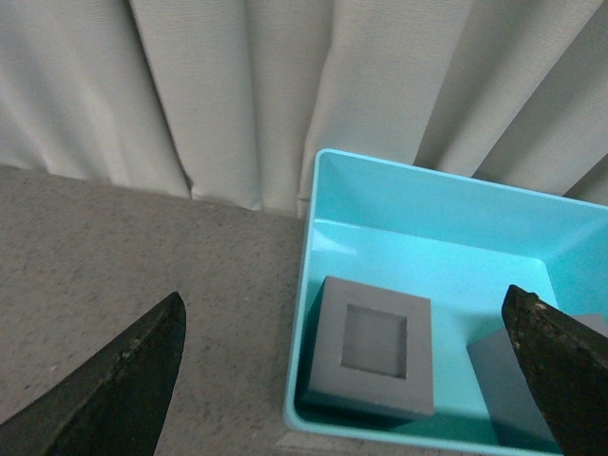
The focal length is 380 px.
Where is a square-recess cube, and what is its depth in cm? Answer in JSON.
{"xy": [370, 366], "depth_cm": 27.8}
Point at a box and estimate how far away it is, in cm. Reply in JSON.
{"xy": [450, 239], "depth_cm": 45.4}
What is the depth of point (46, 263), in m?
0.360
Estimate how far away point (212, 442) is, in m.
0.301
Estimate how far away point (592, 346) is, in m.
0.074
